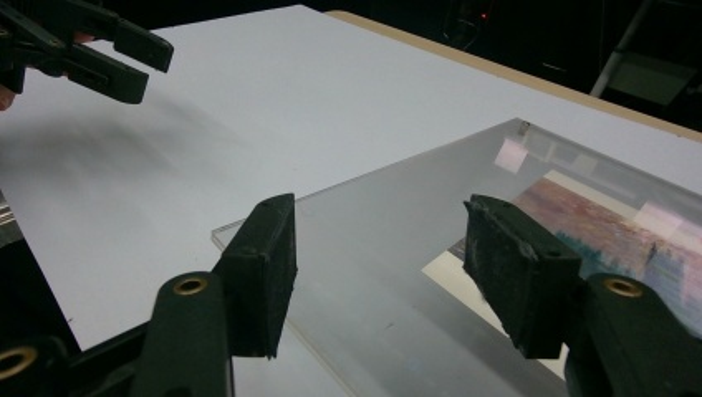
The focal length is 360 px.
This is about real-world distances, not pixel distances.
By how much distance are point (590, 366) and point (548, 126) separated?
1.215 ft

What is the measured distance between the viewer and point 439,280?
22.4 centimetres

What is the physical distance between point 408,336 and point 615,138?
1.064 ft

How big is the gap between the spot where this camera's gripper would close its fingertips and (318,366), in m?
0.10

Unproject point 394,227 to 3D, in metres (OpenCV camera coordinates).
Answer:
(0.032, 0.021, 0.256)

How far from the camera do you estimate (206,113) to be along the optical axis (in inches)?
14.05

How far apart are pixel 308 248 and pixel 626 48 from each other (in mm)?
1668

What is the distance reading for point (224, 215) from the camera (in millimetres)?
253

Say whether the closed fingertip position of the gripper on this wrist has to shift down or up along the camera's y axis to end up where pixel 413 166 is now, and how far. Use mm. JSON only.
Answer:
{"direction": "up", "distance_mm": 34}

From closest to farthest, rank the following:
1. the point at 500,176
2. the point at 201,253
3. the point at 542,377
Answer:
the point at 542,377
the point at 201,253
the point at 500,176

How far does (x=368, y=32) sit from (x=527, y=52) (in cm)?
149.8

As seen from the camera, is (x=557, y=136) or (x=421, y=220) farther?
(x=557, y=136)

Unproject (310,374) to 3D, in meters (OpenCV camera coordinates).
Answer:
(-0.020, 0.087, 0.176)

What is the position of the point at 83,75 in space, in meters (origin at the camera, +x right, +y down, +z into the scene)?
(-0.169, -0.078, 0.226)

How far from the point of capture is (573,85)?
5.499 feet

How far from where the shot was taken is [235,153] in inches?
12.19

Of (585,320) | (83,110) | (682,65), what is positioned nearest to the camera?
(585,320)

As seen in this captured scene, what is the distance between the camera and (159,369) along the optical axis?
0.158ft

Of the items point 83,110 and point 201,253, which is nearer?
point 201,253

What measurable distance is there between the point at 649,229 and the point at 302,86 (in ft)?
1.15

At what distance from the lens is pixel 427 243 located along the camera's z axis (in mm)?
246

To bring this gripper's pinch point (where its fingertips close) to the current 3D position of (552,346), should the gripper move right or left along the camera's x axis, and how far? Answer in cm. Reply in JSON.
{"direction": "right", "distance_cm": 3.3}

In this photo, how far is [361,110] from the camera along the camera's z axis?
1.249 feet

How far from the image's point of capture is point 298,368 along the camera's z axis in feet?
0.58

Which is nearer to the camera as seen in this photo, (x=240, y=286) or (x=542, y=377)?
(x=240, y=286)

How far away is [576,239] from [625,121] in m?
0.23

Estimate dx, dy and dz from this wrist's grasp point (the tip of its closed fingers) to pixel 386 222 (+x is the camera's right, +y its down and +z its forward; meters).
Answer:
(0.017, 0.011, 0.147)
